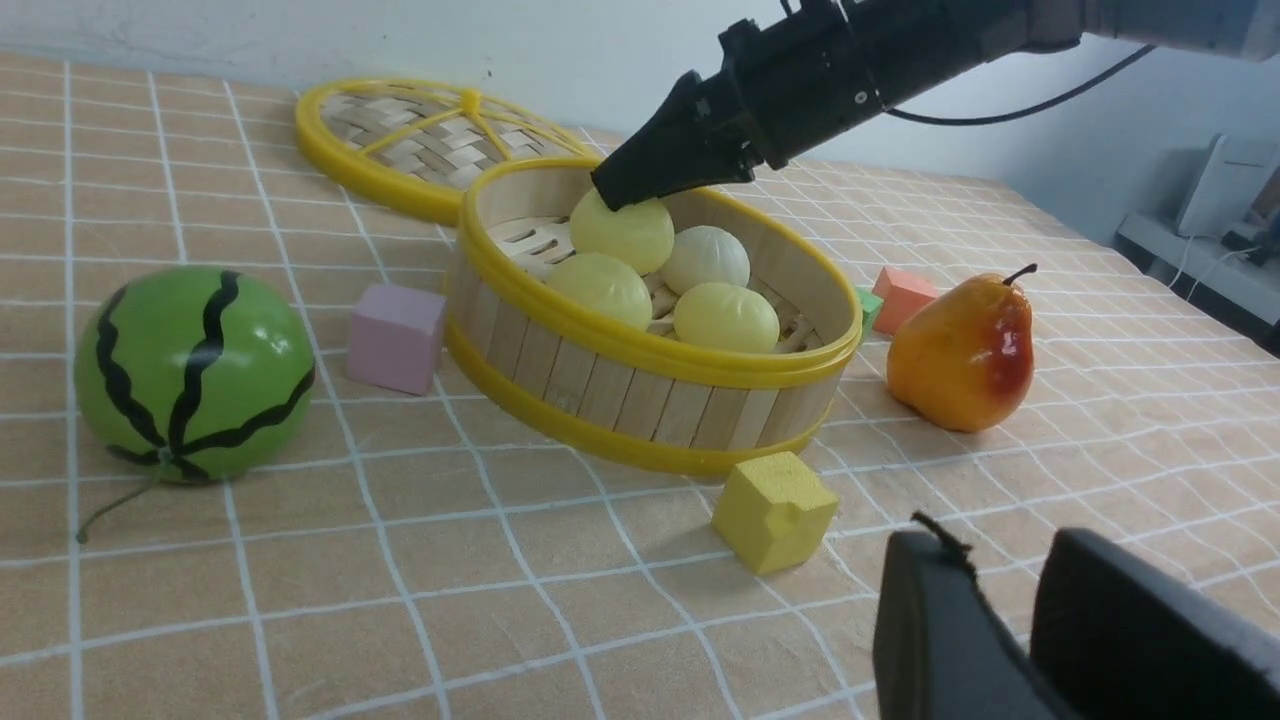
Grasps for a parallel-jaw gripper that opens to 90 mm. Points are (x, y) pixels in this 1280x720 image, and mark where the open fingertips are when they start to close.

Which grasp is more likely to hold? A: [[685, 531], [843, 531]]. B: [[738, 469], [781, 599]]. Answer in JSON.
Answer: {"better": "A", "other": "blocked"}

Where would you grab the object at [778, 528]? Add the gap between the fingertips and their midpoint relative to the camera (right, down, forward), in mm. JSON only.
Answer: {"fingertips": [[720, 485], [810, 578]], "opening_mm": 60, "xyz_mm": [52, 69, 394]}

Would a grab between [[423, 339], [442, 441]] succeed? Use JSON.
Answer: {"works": false, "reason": "blocked"}

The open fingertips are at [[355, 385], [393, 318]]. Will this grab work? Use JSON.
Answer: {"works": true}

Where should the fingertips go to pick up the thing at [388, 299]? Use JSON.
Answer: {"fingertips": [[326, 353], [447, 386]]}

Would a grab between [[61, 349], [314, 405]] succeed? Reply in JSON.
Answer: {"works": true}

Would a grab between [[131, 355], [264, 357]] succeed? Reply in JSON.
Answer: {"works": false, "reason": "too_narrow"}

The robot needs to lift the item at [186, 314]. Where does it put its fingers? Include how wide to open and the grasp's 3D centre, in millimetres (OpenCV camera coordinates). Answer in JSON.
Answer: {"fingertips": [[72, 404], [314, 340]], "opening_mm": 87, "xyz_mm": [-154, -1, 318]}

